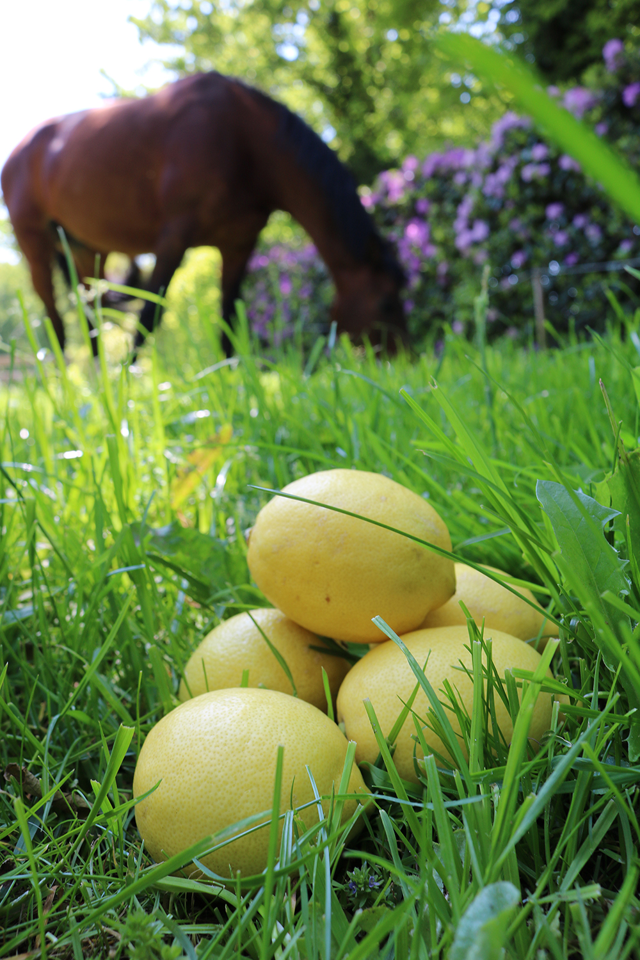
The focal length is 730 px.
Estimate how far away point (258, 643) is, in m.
0.315
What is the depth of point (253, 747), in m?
0.268
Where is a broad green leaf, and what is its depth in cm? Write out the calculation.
Position in the image: (587, 549)
Opposite edges: (551, 480), (624, 639)
Span in pixels = sqrt((624 - 551)^2 + (639 - 480)^2) = 175 px
True span ≈ 6.5 cm
Depth = focal length * true span / span in pixels = 730 * 6.5 / 175 = 27.1 cm
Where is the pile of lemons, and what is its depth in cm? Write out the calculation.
Position in the image: (289, 633)
Opposite edges: (148, 850), (447, 530)
Span in pixels = sqrt((447 - 148)^2 + (850 - 530)^2) = 438 px
True span ≈ 17.9 cm
Depth = focal length * true span / span in pixels = 730 * 17.9 / 438 = 29.8 cm
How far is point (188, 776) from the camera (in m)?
0.266
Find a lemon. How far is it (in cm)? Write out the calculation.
Position in the image: (235, 773)
Opposite edges: (136, 813), (338, 731)
Span in pixels = sqrt((338 - 136)^2 + (813 - 731)^2) = 218 px
True span ≈ 8.0 cm
Depth = focal length * true span / span in pixels = 730 * 8.0 / 218 = 26.8 cm
